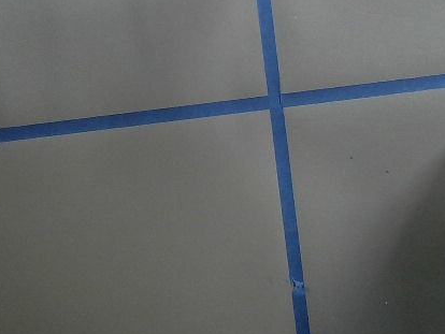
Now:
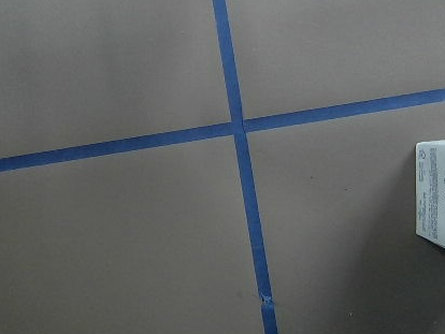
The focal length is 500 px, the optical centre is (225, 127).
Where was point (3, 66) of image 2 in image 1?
[24, 26]
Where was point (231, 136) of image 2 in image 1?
[267, 111]
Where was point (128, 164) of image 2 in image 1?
[155, 137]
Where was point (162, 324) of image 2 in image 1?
[187, 307]
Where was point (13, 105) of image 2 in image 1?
[33, 69]
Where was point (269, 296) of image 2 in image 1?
[301, 282]
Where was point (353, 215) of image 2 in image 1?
[393, 199]
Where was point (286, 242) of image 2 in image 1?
[321, 225]
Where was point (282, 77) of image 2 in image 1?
[324, 49]
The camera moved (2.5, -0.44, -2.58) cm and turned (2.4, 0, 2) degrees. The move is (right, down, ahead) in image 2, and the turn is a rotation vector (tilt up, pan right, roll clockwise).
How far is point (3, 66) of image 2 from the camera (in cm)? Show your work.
Same point in image 1: (24, 26)
Lens distortion: small
Corrected for the turn = (24, 26) rotated by (-2.4, 0, -2) degrees = (22, 55)
Parallax in x = 22 - 3 = 19 px
Pixels from centre = 22 - 225 = -203 px
Depth = (focal length * move right - pixels from centre * move ahead) / parallax = (500 * 2.5 - (-203) * (-2.58)) / 19 = (1250 - 523.74) / 19 = 726.26 / 19 = 38.2 cm
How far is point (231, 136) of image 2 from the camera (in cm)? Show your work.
Same point in image 1: (267, 111)
Lens distortion: small
Corrected for the turn = (267, 111) rotated by (-2.4, 0, -2) degrees = (267, 130)
Parallax in x = 267 - 231 = 36 px
Pixels from centre = 267 - 225 = 42 px
Depth = (focal length * move right - pixels from centre * move ahead) / parallax = (500 * 2.5 - 42 * (-2.58)) / 36 = (1250 - (-108.36)) / 36 = 1358.36 / 36 = 37.7 cm
